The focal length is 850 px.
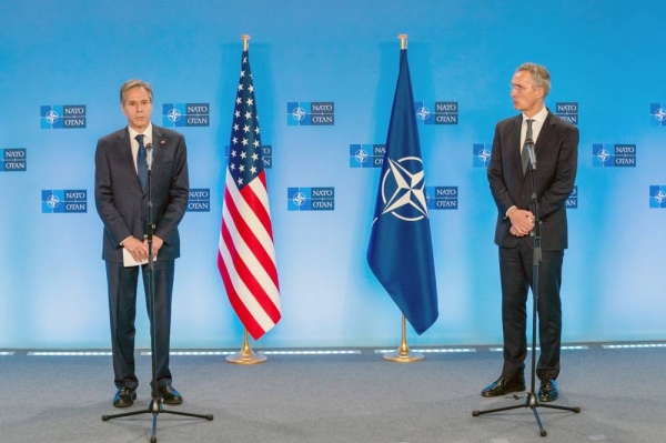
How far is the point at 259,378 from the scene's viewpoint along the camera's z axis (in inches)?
222

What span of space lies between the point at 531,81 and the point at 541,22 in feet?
6.39

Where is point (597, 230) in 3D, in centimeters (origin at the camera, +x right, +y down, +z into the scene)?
(208, 7, 667)

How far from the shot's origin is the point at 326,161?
6555 mm

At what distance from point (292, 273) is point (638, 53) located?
126 inches

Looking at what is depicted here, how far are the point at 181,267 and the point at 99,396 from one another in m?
1.62

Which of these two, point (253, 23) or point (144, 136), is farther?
point (253, 23)

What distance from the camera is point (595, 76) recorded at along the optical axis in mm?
6594

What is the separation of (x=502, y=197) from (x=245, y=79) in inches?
85.2

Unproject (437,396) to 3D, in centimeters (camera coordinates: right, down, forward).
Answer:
(63, 105, 510)

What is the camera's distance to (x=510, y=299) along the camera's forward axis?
5.11 metres

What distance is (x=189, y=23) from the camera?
647cm

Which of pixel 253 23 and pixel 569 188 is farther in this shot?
pixel 253 23

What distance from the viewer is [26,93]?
21.1ft

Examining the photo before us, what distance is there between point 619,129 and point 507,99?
915 mm

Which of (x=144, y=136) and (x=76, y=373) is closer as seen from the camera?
(x=144, y=136)

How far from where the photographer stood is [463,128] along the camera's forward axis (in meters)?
6.56

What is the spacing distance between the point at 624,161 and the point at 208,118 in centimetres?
324

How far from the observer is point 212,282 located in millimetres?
6574

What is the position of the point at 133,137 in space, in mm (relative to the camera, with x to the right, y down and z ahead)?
(-1142, -484, 4879)

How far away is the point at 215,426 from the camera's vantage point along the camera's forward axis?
4.49 metres
